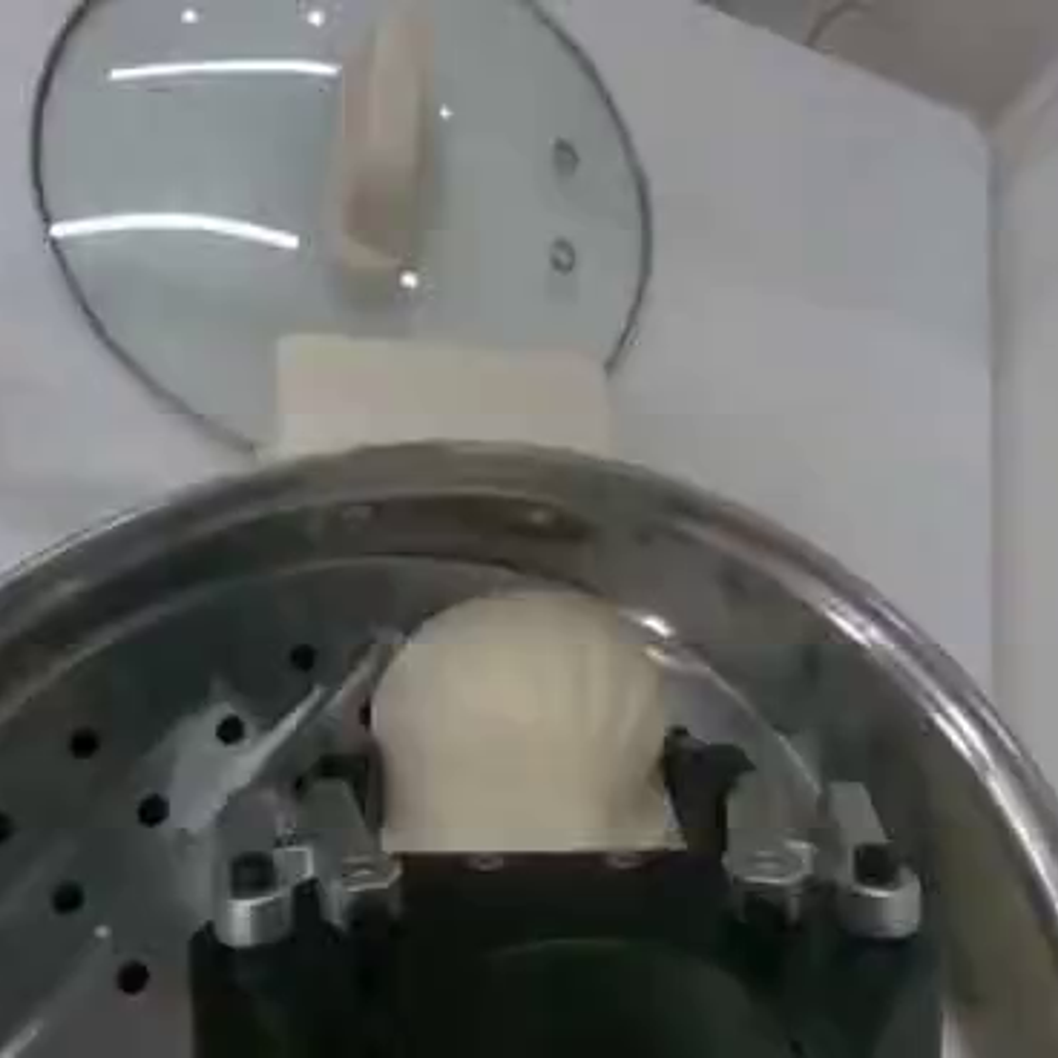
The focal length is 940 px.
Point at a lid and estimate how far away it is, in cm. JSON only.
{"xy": [188, 96], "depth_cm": 43.2}
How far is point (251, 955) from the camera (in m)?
0.117
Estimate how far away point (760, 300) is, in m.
0.495
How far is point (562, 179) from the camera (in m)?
0.479
